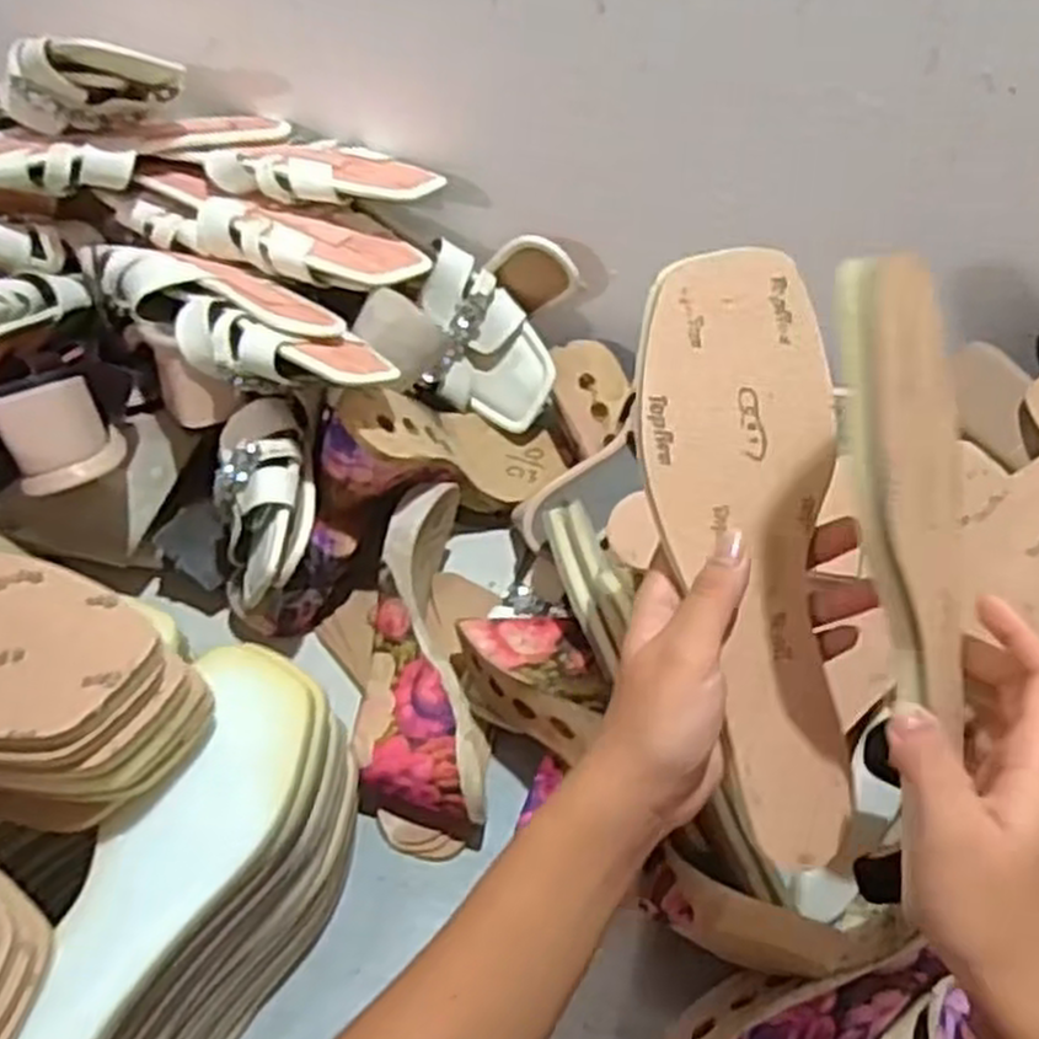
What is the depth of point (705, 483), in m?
0.373
